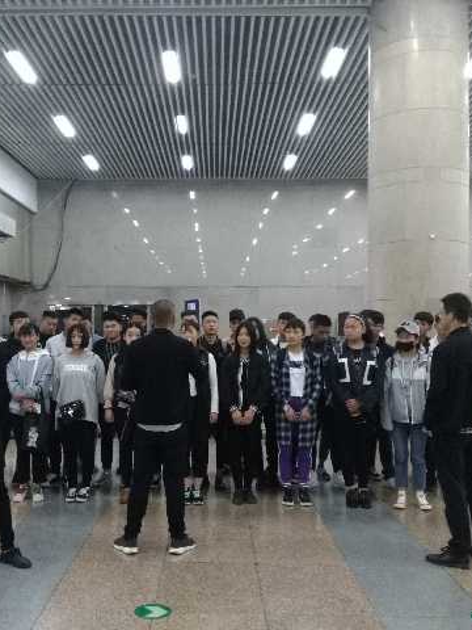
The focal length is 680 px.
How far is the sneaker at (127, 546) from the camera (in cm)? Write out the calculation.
Opposite edges: (113, 545), (138, 545)
True size across the line of sight ≈ 17.3 cm
Size in pixels = 138 − 113 = 25 px
Depth = focal length × true size / size in pixels = 680 × 17.3 / 25 = 470.6 cm
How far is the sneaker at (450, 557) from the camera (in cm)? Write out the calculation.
Opposite edges: (425, 556), (470, 561)
True size across the line of sight ≈ 29.3 cm
Size in pixels = √((470 − 425)² + (561 − 556)²) = 45 px
Depth = focal length × true size / size in pixels = 680 × 29.3 / 45 = 442.8 cm
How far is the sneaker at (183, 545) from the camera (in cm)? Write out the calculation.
Opposite edges: (167, 550), (194, 541)
True size across the line of sight ≈ 20.1 cm
Size in pixels = √((194 − 167)² + (550 − 541)²) = 28 px
Depth = focal length × true size / size in pixels = 680 × 20.1 / 28 = 488.1 cm
